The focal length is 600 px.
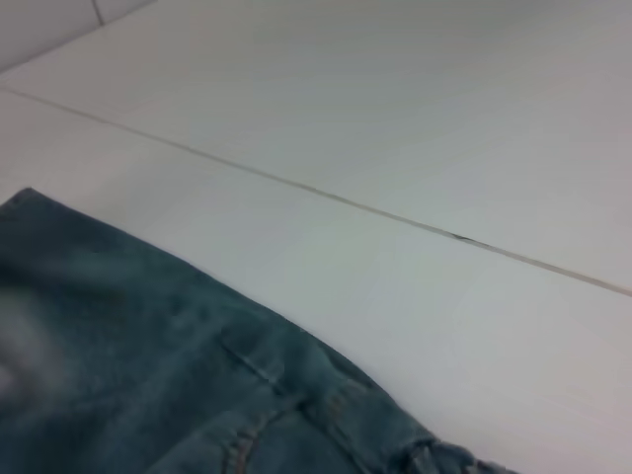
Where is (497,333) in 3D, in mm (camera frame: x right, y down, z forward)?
(100, 54, 343)

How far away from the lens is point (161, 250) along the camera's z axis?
17.68 inches

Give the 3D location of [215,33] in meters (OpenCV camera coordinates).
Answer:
(-0.148, -0.285, 0.835)

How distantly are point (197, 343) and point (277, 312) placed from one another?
0.053 meters

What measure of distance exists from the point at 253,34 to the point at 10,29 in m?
0.323

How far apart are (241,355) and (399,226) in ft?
0.508

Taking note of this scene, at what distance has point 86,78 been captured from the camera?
767 mm

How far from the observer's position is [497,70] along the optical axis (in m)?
0.612

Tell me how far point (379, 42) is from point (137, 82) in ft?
0.972

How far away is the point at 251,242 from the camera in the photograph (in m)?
0.444

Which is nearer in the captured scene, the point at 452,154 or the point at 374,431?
the point at 374,431

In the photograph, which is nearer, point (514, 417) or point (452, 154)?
point (514, 417)

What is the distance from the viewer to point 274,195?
1.612ft

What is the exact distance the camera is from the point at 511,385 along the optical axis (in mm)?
314

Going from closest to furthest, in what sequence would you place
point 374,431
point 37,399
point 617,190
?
point 374,431
point 37,399
point 617,190

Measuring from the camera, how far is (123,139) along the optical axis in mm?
614

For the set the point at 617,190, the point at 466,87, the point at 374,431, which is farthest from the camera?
the point at 466,87

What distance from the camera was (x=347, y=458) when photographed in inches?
11.20

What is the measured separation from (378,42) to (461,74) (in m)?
0.142

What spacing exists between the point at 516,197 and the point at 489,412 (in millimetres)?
190

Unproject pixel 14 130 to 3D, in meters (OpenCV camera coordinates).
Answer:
(-0.342, -0.120, 0.669)

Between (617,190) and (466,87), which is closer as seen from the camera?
(617,190)

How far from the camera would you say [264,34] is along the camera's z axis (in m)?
0.803
